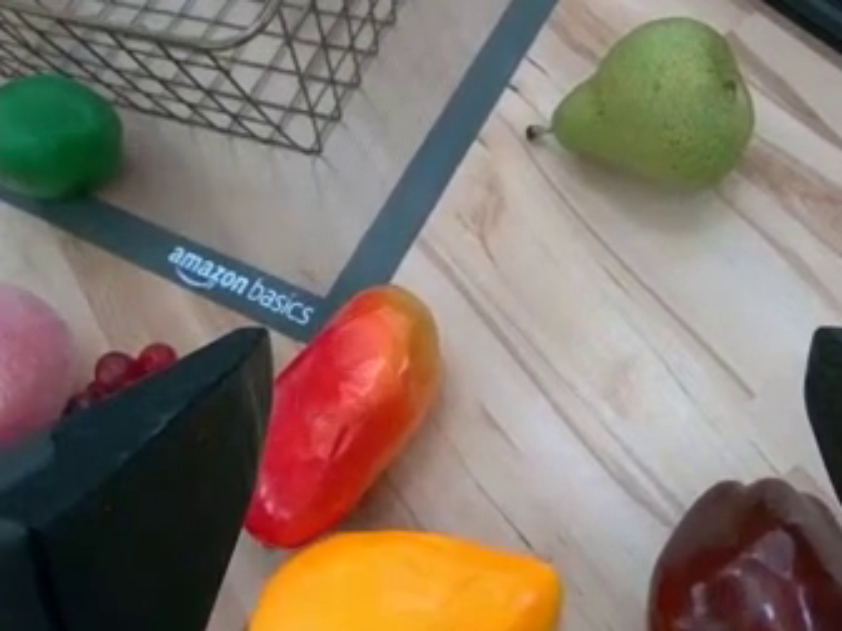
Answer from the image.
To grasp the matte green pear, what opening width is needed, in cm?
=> about 7.8cm
